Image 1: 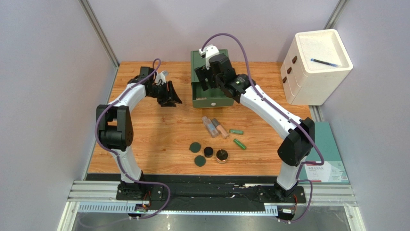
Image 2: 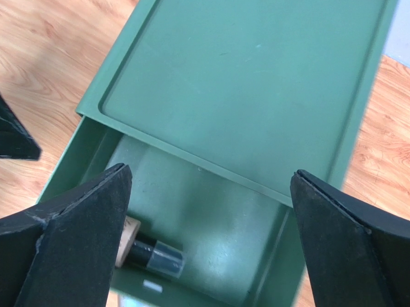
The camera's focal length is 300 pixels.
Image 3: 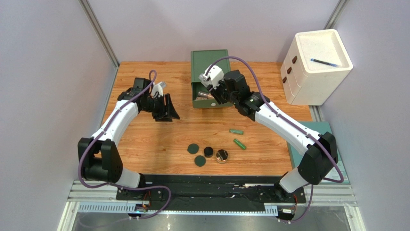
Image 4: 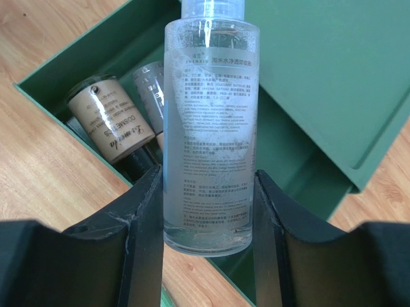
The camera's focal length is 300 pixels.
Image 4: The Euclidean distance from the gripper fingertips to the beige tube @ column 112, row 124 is 0.075 metres.
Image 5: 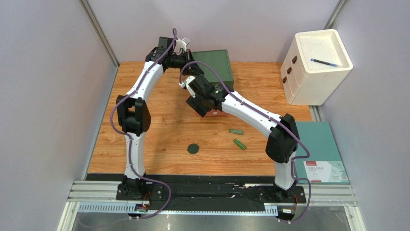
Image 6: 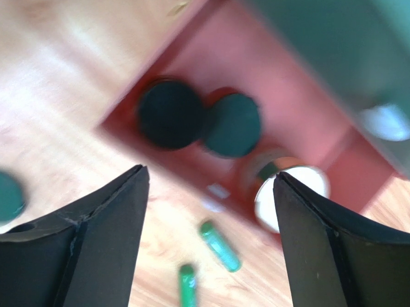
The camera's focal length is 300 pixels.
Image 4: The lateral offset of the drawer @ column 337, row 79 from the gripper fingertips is 0.083 metres right.
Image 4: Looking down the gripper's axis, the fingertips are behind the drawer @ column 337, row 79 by 0.075 metres.
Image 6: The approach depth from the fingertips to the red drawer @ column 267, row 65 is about 0.108 metres.
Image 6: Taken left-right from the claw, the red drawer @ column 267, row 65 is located 0.043 metres right.
